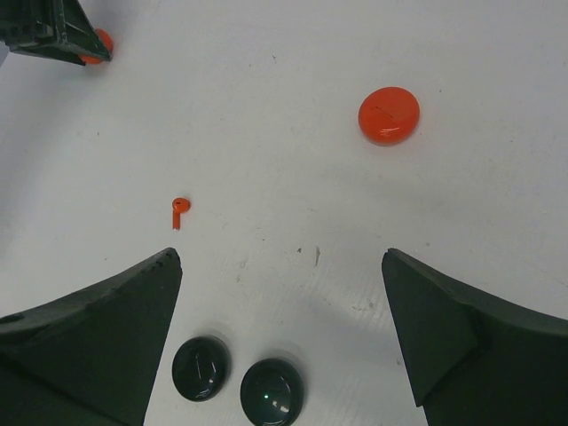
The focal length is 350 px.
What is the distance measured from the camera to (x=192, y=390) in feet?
0.883

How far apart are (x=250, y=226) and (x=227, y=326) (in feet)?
0.290

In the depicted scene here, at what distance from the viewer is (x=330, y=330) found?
0.871 feet

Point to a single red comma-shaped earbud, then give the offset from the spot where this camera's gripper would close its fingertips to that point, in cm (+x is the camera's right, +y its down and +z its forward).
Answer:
(180, 209), offset (-10.1, -2.3, 18.9)

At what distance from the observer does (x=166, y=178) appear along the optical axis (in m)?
0.364

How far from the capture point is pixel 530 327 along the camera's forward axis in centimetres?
6.8

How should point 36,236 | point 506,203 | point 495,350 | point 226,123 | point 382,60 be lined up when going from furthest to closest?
point 36,236
point 226,123
point 382,60
point 506,203
point 495,350

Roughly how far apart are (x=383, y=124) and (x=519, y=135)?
0.330ft

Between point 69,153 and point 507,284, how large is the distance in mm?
484

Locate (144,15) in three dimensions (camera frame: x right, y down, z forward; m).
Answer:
(-0.189, -0.268, 0.459)

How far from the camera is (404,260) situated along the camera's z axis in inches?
4.99

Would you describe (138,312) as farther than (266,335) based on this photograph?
No

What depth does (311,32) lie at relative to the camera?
354 millimetres

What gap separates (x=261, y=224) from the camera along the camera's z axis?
1.022ft

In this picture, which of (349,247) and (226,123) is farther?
(226,123)

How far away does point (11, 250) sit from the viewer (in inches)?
16.41

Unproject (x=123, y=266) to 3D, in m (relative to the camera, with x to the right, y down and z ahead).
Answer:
(-0.165, 0.052, 0.351)

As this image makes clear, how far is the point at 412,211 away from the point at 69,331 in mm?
247
